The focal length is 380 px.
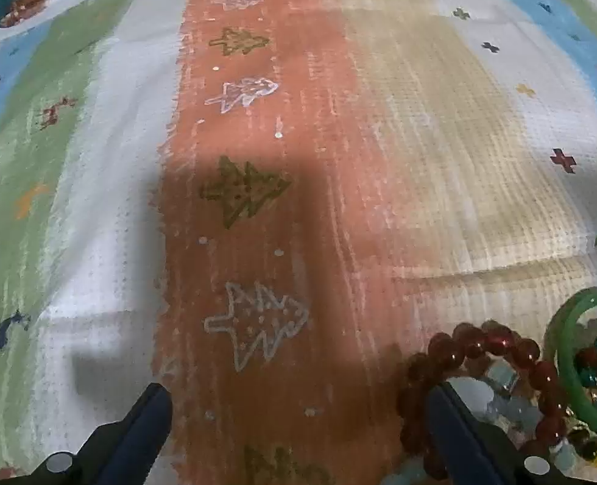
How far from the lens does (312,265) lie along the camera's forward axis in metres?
0.159

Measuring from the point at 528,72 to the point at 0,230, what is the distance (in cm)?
37.7

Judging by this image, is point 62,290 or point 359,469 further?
point 62,290

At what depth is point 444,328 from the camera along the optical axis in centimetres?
14.5

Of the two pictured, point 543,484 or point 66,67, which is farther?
point 66,67

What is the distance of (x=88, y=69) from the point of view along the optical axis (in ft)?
0.795

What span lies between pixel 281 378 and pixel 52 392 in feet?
0.347

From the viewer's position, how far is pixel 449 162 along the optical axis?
0.184 m

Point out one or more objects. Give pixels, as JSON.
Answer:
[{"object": "dark red bead bracelet", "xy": [482, 346]}]

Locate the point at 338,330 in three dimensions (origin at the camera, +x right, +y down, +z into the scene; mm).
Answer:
(16, 35, 146)

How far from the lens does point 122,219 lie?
0.171 meters

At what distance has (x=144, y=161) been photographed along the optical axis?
0.617ft

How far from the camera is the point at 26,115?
0.229 m

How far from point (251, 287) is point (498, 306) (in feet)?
0.356

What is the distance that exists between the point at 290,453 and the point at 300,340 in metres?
0.045

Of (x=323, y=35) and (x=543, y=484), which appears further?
(x=323, y=35)

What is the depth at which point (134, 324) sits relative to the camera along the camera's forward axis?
14.6 centimetres

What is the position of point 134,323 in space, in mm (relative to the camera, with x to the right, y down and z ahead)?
(-70, 33, 146)
